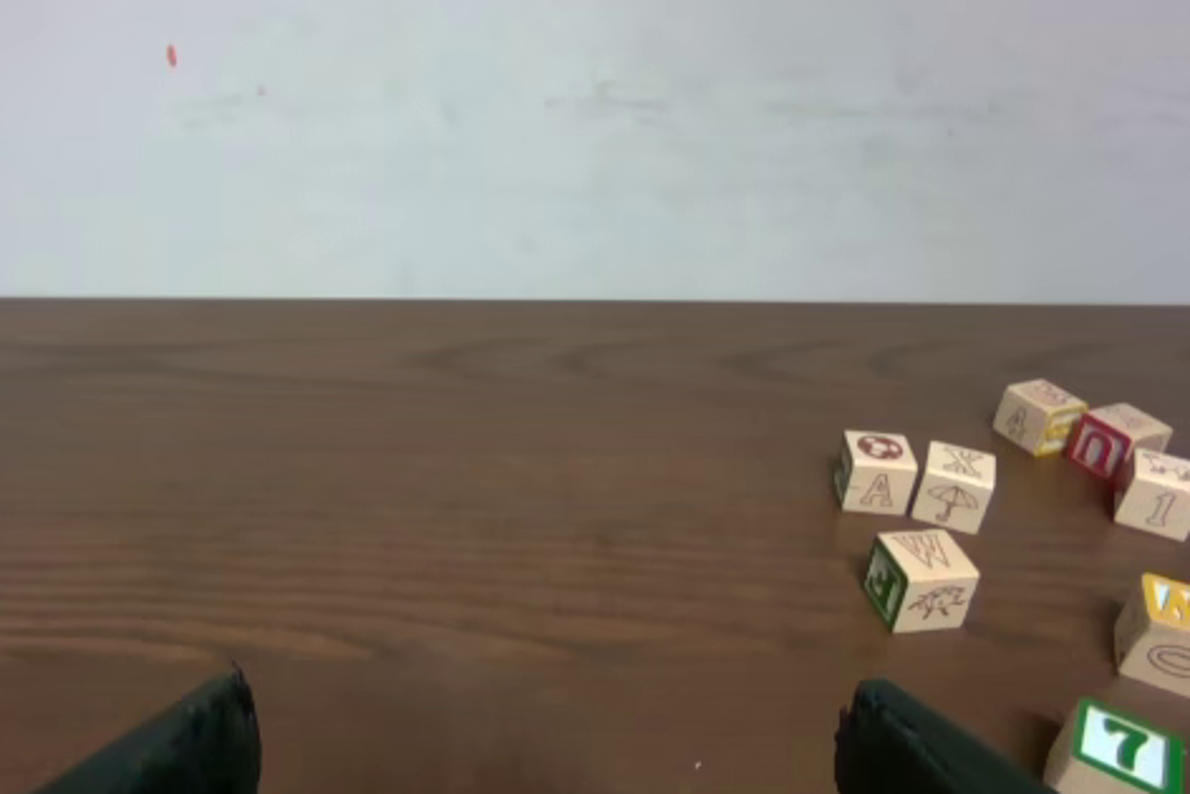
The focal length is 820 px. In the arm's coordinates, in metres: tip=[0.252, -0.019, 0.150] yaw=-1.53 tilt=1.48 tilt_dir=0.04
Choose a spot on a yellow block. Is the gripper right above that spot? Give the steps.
Yellow block: pixel (1178, 636)
Where the gripper would land: below the image
Gap right in the image ≈ 0.239 m
Gap up in the image ≈ 0.154 m
Image right, in the arm's axes = (cos(yaw), sin(yaw)) = (cos(-1.53), sin(-1.53)) = (0.041, -0.999)
Image up, in the arm's axes = (-sin(yaw), cos(yaw)) = (0.999, 0.041)
Move = gap right × image right + gap up × image up = 0.239 × (0.041, -0.999) + 0.154 × (0.999, 0.041) = (0.164, -0.232) m
Goal = tip + move = (0.252, -0.019) + (0.164, -0.232) = (0.416, -0.251) m
Length of the move = √(0.164² + (-0.232)²) = 0.284 m
Lined up (within 0.02 m)? 0.284 ≥ 0.02, so no
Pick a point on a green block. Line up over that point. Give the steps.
Green block: pixel (1118, 762)
Where the gripper would land: below the image
Gap right in the image ≈ 0.180 m
Gap up in the image ≈ 0.097 m
Image right, in the arm's axes = (cos(yaw), sin(yaw)) = (cos(-1.53), sin(-1.53)) = (0.041, -0.999)
Image up, in the arm's axes = (-sin(yaw), cos(yaw)) = (0.999, 0.041)
Move = gap right × image right + gap up × image up = 0.180 × (0.041, -0.999) + 0.097 × (0.999, 0.041) = (0.104, -0.176) m
Goal = tip + move = (0.252, -0.019) + (0.104, -0.176) = (0.356, -0.195) m
Length of the move = √(0.104² + (-0.176)²) = 0.204 m
Lined up already (within 0.02 m)? 0.204 ≥ 0.02, so no
